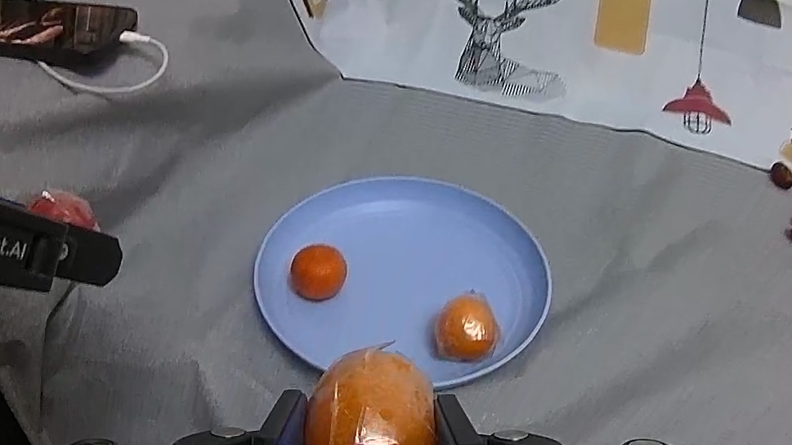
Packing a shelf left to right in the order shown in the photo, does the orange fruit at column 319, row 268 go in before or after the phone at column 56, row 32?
after
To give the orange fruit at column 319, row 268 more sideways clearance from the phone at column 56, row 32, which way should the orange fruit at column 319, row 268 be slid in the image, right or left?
right
